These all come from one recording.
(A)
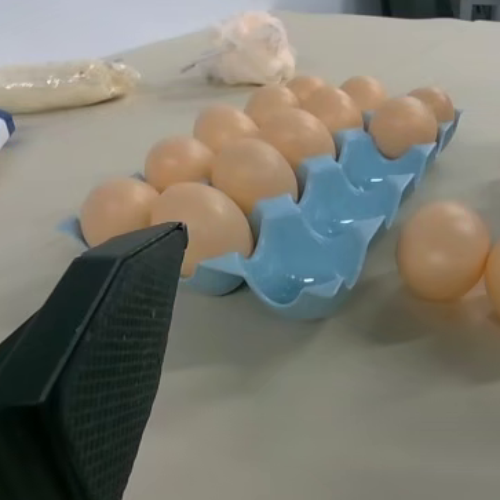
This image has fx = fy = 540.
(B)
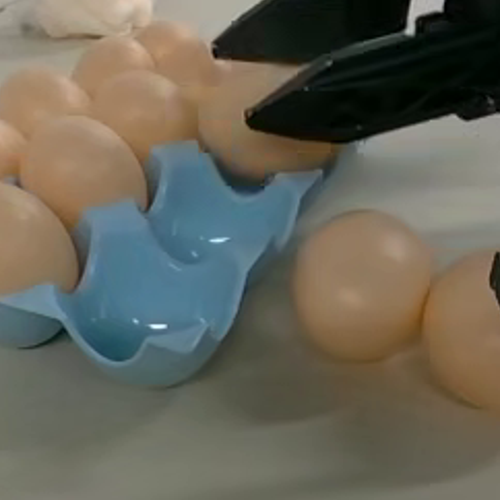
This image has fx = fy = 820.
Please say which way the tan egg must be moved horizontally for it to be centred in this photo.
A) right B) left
B)
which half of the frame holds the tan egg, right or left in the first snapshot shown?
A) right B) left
A)
